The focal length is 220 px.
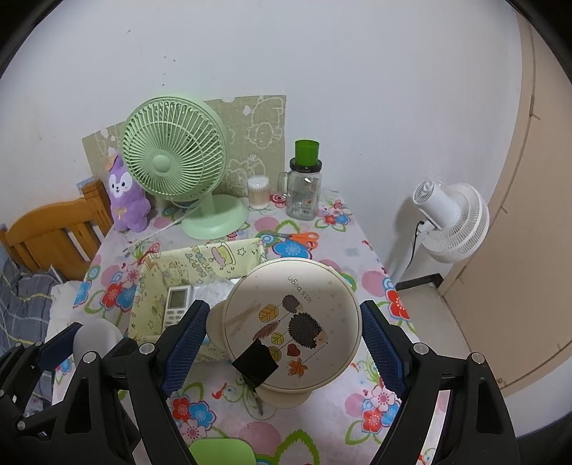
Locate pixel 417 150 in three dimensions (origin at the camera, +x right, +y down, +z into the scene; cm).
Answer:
(45.1, -32.2, 59.8)

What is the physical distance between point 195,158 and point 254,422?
1.337ft

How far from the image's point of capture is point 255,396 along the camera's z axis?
0.254 m

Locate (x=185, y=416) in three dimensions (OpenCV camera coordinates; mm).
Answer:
(-142, 246, 220)

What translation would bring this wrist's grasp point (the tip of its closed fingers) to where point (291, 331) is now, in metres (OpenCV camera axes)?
(0.003, 0.007, -0.023)

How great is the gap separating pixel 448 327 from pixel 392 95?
131.1 cm

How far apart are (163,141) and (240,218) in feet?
0.913

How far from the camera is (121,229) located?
49.8cm

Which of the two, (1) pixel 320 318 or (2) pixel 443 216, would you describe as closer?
(1) pixel 320 318

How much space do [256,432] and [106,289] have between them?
423 millimetres

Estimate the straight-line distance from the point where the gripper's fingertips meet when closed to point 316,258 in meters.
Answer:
0.327

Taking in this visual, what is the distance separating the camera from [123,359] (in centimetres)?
6.4

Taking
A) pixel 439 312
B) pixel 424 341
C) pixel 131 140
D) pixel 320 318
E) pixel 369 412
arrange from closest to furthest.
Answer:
1. pixel 320 318
2. pixel 369 412
3. pixel 131 140
4. pixel 424 341
5. pixel 439 312

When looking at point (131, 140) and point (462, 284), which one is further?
point (462, 284)

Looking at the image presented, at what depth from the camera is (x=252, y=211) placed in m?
0.572

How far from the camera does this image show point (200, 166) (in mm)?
333

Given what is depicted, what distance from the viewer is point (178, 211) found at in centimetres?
57.9

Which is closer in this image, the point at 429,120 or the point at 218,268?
the point at 218,268

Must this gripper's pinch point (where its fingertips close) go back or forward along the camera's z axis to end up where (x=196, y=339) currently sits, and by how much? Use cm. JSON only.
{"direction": "back", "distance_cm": 3.4}

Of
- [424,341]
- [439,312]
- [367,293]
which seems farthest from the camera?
[439,312]

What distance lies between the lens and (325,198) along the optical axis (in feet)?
2.043

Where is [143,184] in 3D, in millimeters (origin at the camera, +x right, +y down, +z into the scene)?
(-272, -117, 351)

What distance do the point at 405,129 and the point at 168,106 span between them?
2.122 feet

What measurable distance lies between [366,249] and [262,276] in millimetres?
403

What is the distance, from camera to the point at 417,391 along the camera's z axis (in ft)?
0.162

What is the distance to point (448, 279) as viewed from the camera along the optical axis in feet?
3.658

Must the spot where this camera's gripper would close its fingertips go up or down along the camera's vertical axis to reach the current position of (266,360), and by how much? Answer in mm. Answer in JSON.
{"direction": "down", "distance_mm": 21}
